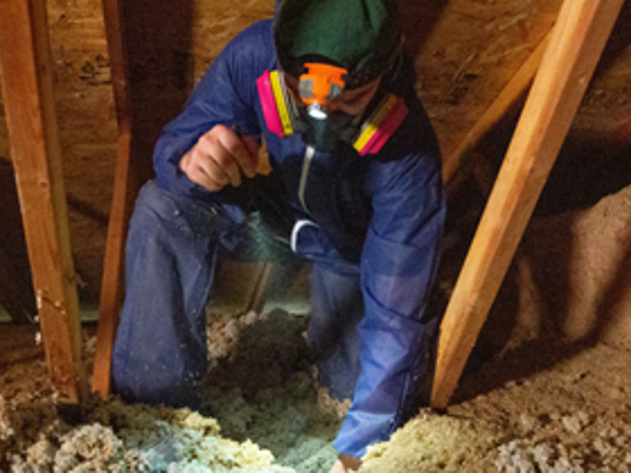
Estimate the true distance between the jacket sleeve near [397, 289] and the blue jeans near [185, 291]. (Unit: millimetres) Answer: 343
Hey, which is nearer the camera, the blue jeans or the respirator mask? Answer: respirator mask
Depth reading at the jacket sleeve near [397, 289] (millimetres)? Answer: 1003
Can you tell how far point [138, 329] is from the camera (millimetres)? Answer: 1048
Distance from camera to point [404, 273]: does it exceed 700 millimeters? Return a boolean. Answer: True
Of point [413, 215] and point [291, 5], which one is farther from the camera? Answer: point [413, 215]
how far is it the respirator mask near [318, 111] to point [138, 329]
(Unit: millimetres) Answer: 464
